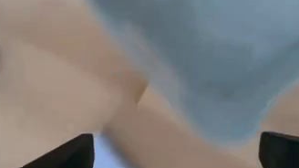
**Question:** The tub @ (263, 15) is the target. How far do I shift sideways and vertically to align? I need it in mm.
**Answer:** Right by 72 millimetres, up by 35 millimetres

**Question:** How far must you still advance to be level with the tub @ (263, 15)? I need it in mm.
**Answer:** About 134 millimetres

